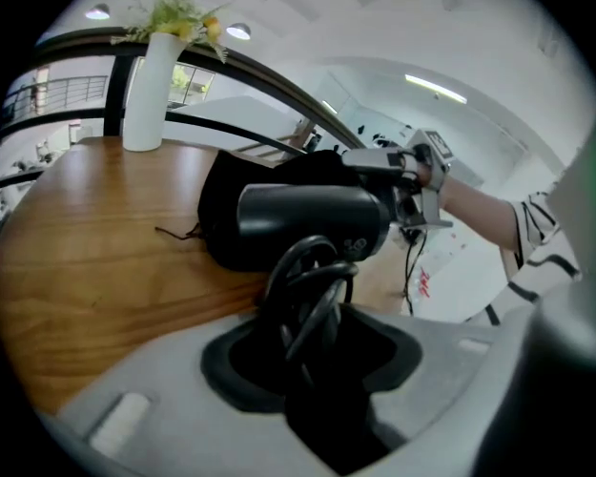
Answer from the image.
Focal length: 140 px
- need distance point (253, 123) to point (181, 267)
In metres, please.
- Around 2.15 m.
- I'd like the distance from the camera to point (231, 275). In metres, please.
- Around 0.15 m.
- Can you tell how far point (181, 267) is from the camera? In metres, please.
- Around 0.13 m.
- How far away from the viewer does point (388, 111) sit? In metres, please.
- Around 2.40 m.
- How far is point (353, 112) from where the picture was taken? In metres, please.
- Around 2.99 m.
